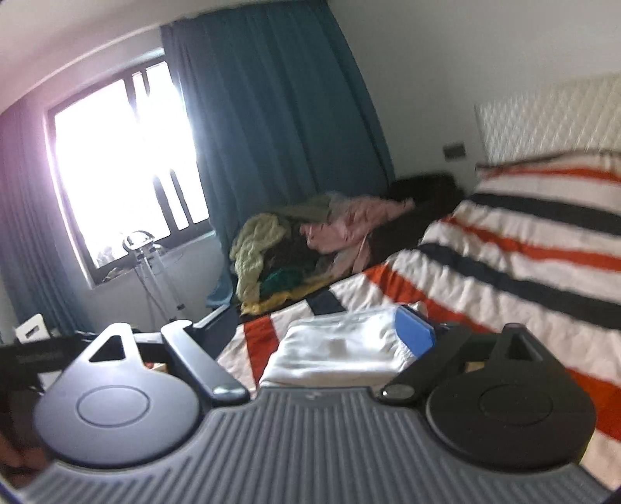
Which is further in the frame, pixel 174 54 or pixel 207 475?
pixel 174 54

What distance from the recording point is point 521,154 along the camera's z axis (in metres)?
1.029

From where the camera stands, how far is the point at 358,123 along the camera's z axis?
80.44 inches

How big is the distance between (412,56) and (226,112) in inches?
49.28

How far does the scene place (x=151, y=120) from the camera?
68.08 inches

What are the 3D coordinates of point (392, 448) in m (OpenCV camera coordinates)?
(0.014, 0.037, 0.041)

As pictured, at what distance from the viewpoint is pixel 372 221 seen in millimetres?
1552

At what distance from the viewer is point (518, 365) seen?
58mm

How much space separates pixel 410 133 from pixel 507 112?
868 mm

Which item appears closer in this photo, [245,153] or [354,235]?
[354,235]

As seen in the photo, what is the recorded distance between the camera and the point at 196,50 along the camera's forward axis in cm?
158.4

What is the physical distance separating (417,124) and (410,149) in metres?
0.213

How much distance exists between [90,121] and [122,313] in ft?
4.841

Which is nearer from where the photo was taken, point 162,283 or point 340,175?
point 162,283

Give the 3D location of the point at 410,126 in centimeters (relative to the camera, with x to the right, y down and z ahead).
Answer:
(63.7, -79.3, 180.0)

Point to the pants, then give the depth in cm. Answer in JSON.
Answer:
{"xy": [342, 349], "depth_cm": 54.6}

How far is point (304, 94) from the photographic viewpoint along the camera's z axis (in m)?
1.886

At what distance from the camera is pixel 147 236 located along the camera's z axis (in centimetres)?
165.6
